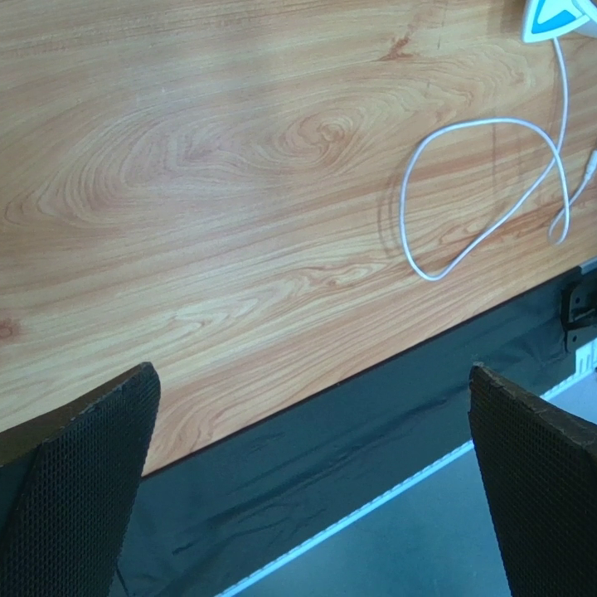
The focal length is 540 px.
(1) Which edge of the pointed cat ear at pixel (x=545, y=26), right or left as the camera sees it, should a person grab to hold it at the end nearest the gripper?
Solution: left
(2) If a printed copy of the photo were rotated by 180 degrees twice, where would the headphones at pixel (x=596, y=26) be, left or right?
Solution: right
